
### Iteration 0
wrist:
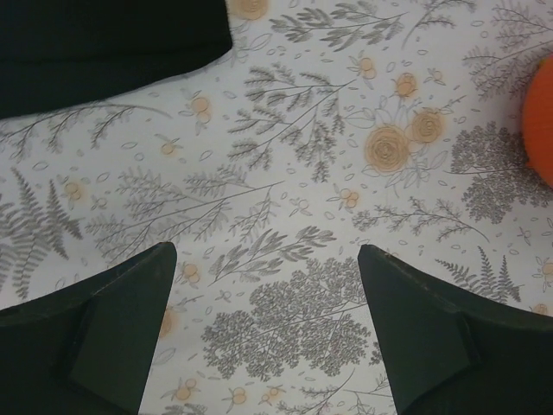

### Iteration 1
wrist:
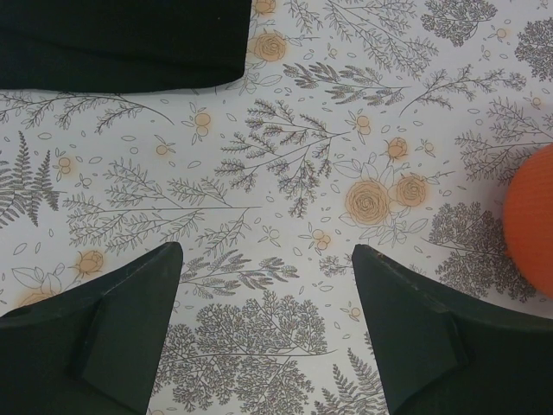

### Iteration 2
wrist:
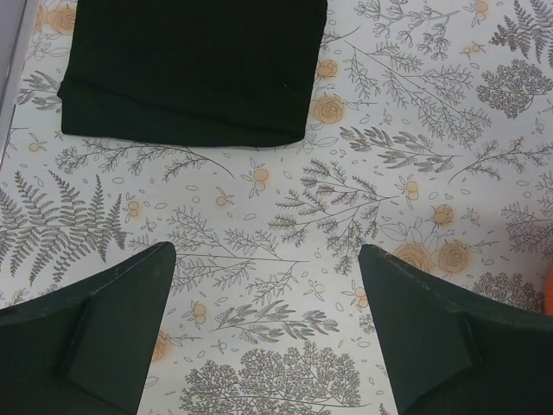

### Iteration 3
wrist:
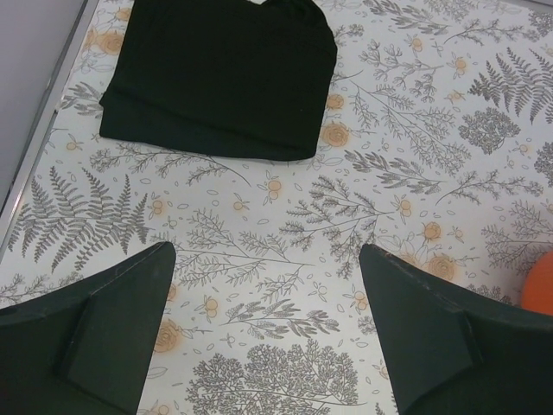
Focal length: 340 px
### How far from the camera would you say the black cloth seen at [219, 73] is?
34.8 centimeters

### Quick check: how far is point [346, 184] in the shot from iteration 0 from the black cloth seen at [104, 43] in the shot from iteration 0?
20.9 centimeters

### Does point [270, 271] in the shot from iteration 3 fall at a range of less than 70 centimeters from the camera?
yes

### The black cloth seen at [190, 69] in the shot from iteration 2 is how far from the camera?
29.6 centimeters

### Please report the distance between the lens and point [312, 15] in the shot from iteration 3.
37.4 centimeters

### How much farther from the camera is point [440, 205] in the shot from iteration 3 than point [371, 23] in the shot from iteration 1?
5.3 centimeters

